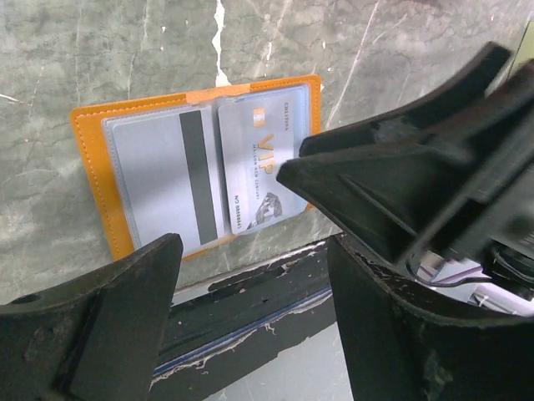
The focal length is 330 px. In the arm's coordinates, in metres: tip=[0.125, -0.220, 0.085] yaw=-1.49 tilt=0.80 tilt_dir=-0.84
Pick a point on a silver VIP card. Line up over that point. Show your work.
Silver VIP card: at (264, 124)
Going straight down, the gripper lands at: (195, 196)
Offset right in the picture ≈ 0.048 m
Offset up in the picture ≈ 0.038 m
Picture right, in the arm's axes = (cos(yaw), sin(yaw)) = (cos(-1.49), sin(-1.49)) = (0.081, -0.997)
Picture up, in the arm's axes = (-sin(yaw), cos(yaw)) = (0.997, 0.081)
Move = offset right · picture right + offset up · picture up = 0.048 · (0.081, -0.997) + 0.038 · (0.997, 0.081) = (0.042, -0.045) m
Target = tip + move = (0.125, -0.220) + (0.042, -0.045) = (0.167, -0.265) m
Distance to move = √(0.042² + (-0.045)²) = 0.062 m
Already lined up (within 0.02 m)? 0.062 ≥ 0.02, so no
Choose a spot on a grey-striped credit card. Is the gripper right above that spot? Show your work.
Grey-striped credit card: at (165, 150)
Going straight down, the gripper lands at: (195, 196)
Offset right in the picture ≈ -0.014 m
Offset up in the picture ≈ 0.030 m
Picture right, in the arm's axes = (cos(yaw), sin(yaw)) = (cos(-1.49), sin(-1.49)) = (0.081, -0.997)
Picture up, in the arm's axes = (-sin(yaw), cos(yaw)) = (0.997, 0.081)
Move = offset right · picture right + offset up · picture up = -0.014 · (0.081, -0.997) + 0.030 · (0.997, 0.081) = (0.029, 0.016) m
Target = tip + move = (0.125, -0.220) + (0.029, 0.016) = (0.154, -0.204) m
Distance to move = √(0.029² + 0.016²) = 0.033 m
Lined up (within 0.02 m)? 0.033 ≥ 0.02, so no
